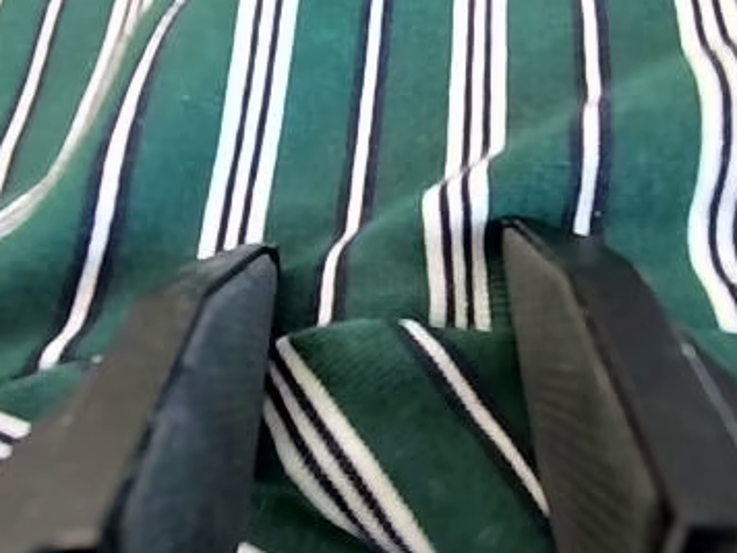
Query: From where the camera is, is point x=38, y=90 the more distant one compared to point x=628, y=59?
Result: Yes.
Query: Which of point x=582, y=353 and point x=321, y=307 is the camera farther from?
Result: Point x=321, y=307.
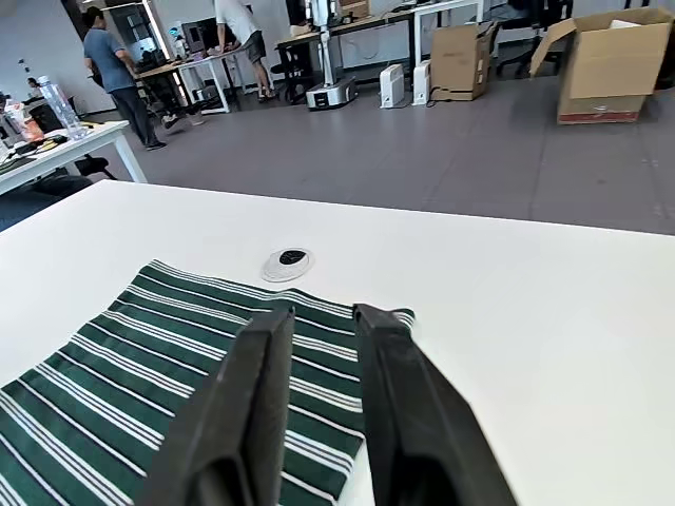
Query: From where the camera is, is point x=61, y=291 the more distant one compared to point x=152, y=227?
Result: No.
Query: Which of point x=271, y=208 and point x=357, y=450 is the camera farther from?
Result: Point x=271, y=208.
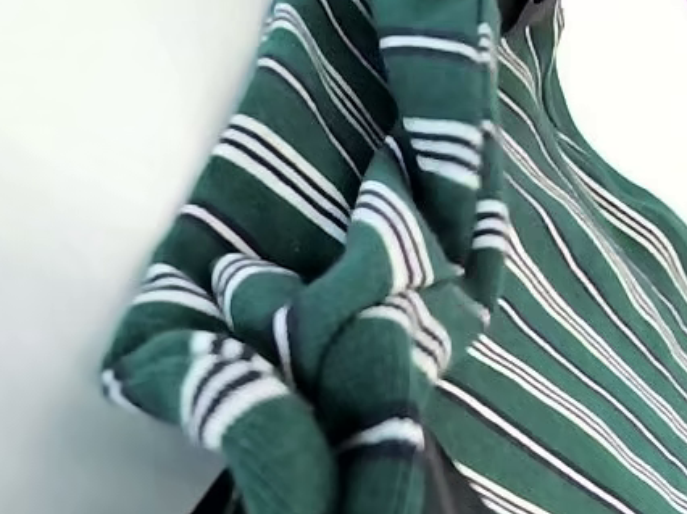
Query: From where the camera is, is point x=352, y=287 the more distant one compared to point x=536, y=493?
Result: No.
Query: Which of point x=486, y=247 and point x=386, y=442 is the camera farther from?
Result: Point x=486, y=247.
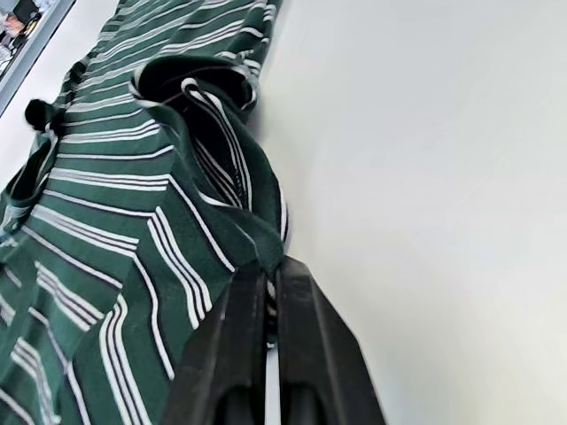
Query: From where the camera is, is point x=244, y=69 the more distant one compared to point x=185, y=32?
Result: No.
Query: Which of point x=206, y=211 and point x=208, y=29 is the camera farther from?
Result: Point x=208, y=29.
